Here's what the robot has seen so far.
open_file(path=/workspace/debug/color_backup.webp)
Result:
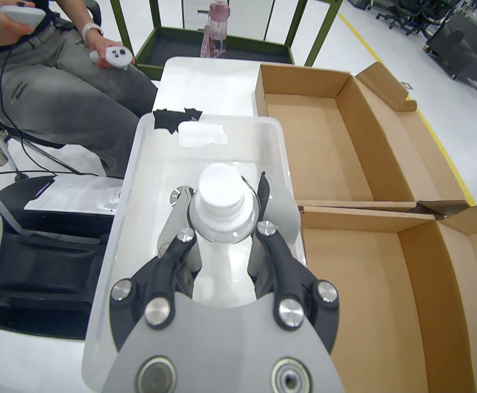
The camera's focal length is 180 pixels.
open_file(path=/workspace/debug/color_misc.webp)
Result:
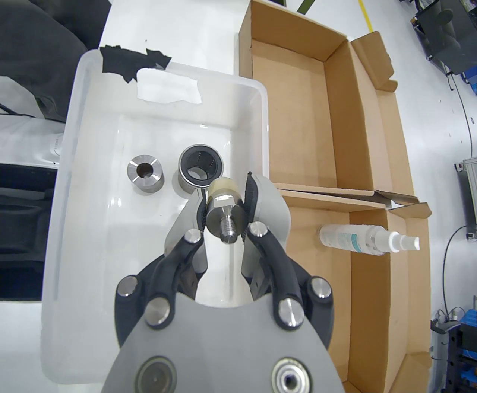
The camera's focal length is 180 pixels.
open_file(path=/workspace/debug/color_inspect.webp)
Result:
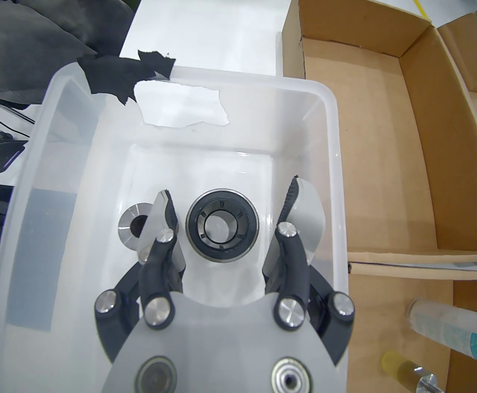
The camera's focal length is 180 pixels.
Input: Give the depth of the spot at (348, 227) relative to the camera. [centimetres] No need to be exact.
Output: 20
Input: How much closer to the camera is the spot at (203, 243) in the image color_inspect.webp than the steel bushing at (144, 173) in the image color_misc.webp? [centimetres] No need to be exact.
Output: 10
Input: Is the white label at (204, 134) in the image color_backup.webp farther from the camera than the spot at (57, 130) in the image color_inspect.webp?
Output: yes
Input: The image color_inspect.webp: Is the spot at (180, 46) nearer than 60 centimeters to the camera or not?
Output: yes
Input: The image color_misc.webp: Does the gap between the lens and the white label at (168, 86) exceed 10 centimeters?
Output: yes
